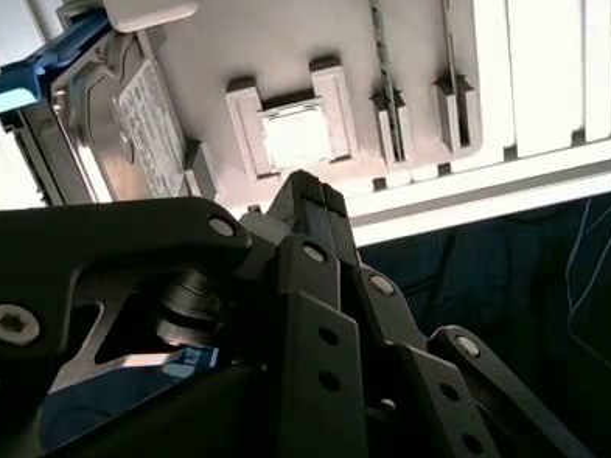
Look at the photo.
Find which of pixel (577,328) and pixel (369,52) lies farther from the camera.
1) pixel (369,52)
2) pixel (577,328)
2)

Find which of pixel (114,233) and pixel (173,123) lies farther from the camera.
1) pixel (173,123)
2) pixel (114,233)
1)

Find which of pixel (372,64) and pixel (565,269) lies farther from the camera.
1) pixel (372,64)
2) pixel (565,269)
2)

